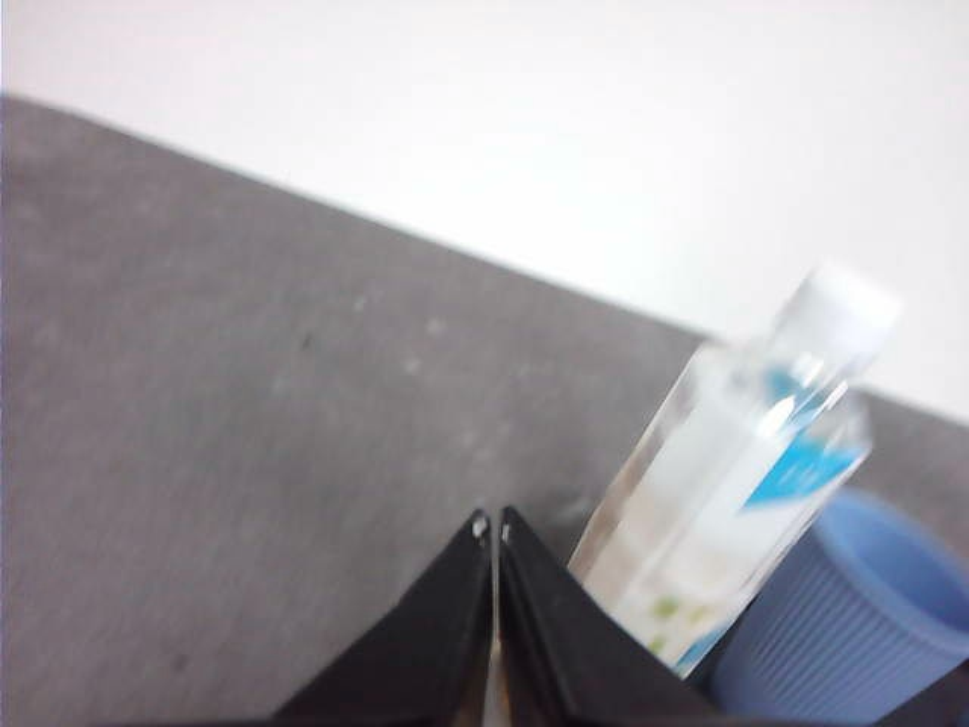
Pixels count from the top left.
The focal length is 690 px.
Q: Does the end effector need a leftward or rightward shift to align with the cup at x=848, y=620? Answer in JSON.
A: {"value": "right"}
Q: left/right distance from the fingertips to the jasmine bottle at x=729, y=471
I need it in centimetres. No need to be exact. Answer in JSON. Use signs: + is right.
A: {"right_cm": 7}
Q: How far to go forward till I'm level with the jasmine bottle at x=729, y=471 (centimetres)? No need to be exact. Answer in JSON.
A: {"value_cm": 9}
